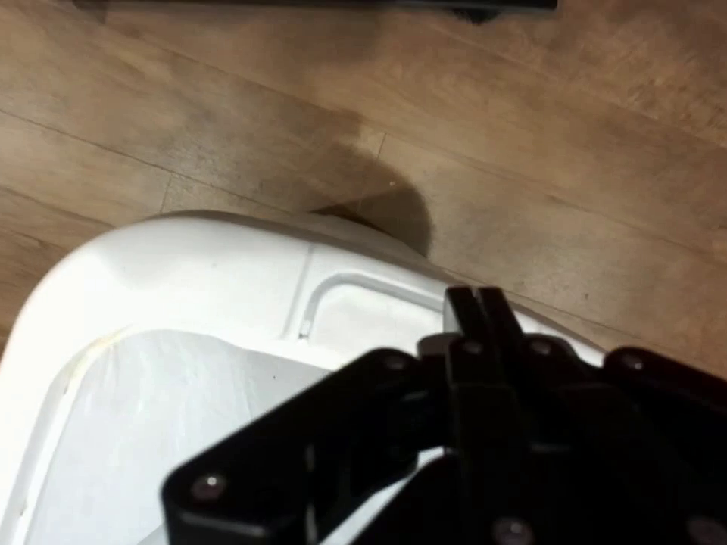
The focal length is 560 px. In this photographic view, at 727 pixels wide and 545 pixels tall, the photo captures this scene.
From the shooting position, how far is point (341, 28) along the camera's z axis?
712 mm

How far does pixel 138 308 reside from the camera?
0.209m

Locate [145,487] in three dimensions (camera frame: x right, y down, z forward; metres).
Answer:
(-0.085, 0.084, 0.219)

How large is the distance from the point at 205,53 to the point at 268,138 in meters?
0.131

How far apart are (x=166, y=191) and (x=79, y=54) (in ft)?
0.653

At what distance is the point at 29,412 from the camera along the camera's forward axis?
21.6 cm

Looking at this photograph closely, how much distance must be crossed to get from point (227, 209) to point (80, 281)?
1.806 ft

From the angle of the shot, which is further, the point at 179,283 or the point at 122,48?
the point at 122,48

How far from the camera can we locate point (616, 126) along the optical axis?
2.439 feet

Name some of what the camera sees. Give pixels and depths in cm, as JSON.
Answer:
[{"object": "recessed press panel", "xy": [375, 314], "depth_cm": 21.5}]

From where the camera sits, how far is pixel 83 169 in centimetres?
74.0

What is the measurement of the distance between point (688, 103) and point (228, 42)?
24.24 inches

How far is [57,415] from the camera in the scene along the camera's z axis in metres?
0.214

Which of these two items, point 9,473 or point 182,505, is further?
point 9,473

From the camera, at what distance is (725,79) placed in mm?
740

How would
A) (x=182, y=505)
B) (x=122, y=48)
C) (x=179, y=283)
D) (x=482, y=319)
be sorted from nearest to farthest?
1. (x=182, y=505)
2. (x=482, y=319)
3. (x=179, y=283)
4. (x=122, y=48)

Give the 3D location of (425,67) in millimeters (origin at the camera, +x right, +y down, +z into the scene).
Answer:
(81, -267, 722)

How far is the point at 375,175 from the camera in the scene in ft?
2.438
